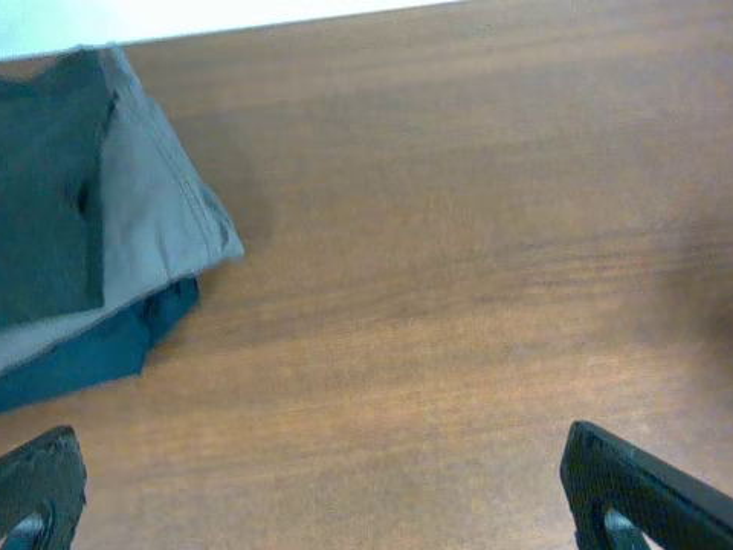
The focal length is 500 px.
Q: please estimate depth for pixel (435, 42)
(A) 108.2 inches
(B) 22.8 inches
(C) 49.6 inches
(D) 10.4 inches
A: B
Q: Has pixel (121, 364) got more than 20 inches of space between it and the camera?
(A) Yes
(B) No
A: B
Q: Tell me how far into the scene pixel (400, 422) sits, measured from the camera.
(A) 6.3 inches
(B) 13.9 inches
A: B
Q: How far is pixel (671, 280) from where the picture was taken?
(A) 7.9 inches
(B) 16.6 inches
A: B
